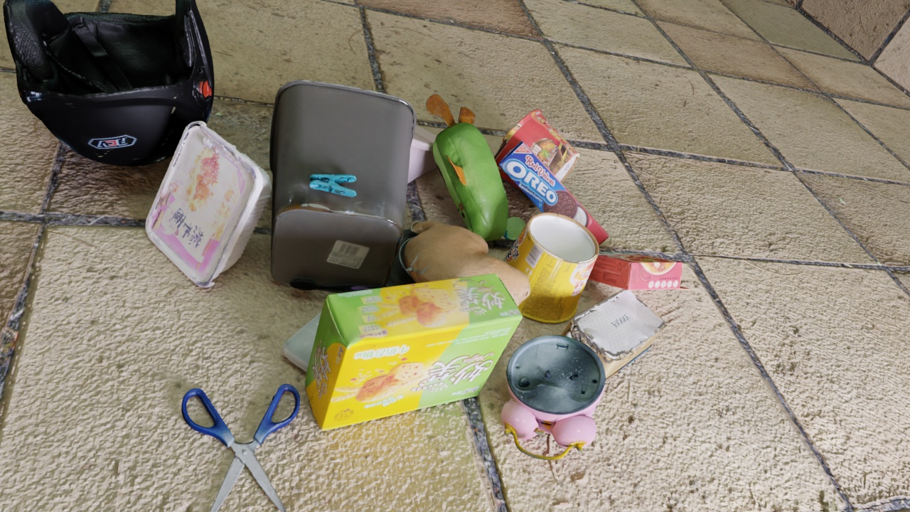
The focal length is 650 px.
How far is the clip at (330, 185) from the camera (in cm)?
75.7
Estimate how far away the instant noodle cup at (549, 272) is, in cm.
95.0
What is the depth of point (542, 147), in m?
1.085
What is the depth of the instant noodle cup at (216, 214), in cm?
81.2
